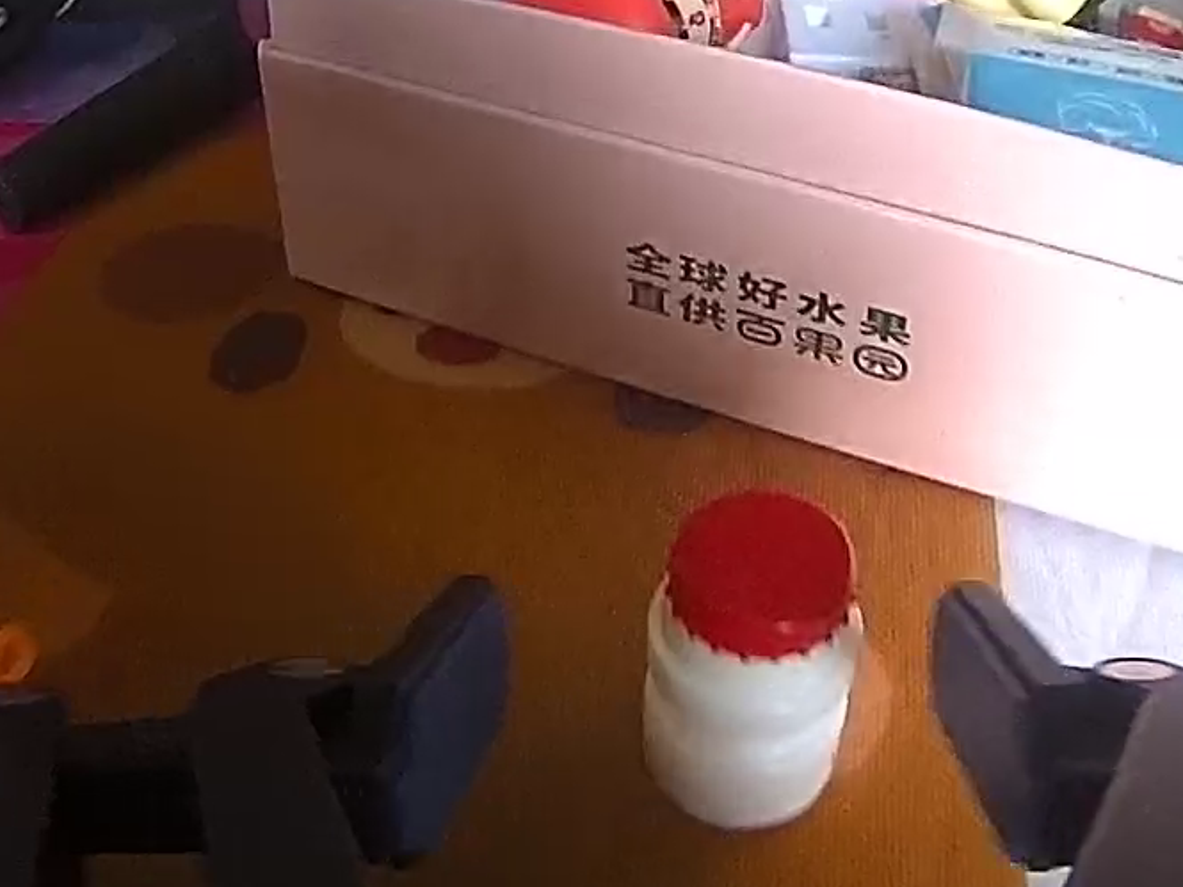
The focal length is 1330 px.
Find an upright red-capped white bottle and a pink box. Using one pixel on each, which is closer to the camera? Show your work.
Upright red-capped white bottle: pixel (749, 665), depth: about 13.0 cm
Pink box: pixel (840, 319), depth: about 20.7 cm
Compare the depths: 13.0 < 20.7
Closer: upright red-capped white bottle
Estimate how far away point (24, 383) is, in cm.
22.5
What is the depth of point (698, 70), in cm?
19.5
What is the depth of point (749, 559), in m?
0.132
